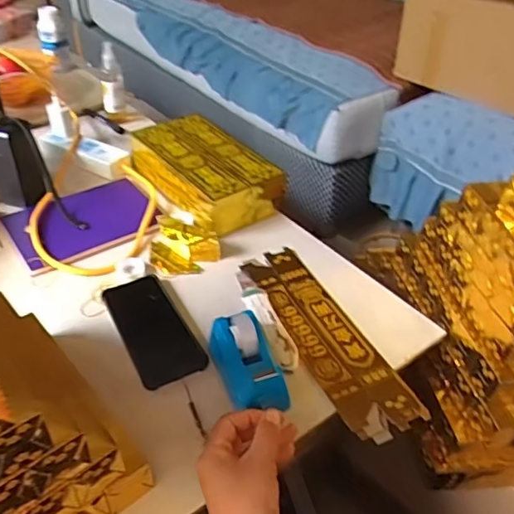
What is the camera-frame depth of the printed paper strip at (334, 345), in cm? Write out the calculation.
Edge pixels: (244, 263), (391, 438)
Actual span parallel to the image plane: about 27.3 cm
Span in the image = sqrt((391 - 244)^2 + (438 - 263)^2) = 229 px
Focal length: about 530 px
Depth = focal length * actual span / span in the image = 530 * 27.3 / 229 = 63.2 cm
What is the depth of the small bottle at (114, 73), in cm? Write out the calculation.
Edge pixels: (109, 42), (115, 113)
Actual span parallel to the image plane: about 13.8 cm
Span in the image = sqrt((115 - 109)^2 + (113 - 42)^2) = 71 px
Depth = focal length * actual span / span in the image = 530 * 13.8 / 71 = 103.0 cm
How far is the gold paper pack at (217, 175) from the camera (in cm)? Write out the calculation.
Edge pixels: (140, 129), (269, 216)
Actual span parallel to the image plane: about 25.0 cm
Span in the image = sqrt((269 - 140)^2 + (216 - 129)^2) = 156 px
Depth = focal length * actual span / span in the image = 530 * 25.0 / 156 = 84.9 cm
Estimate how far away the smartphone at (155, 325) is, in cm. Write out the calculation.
Edge pixels: (132, 280), (179, 380)
Actual span parallel to the image plane: about 13.0 cm
Span in the image = sqrt((179 - 132)^2 + (380 - 280)^2) = 110 px
Depth = focal length * actual span / span in the image = 530 * 13.0 / 110 = 62.6 cm
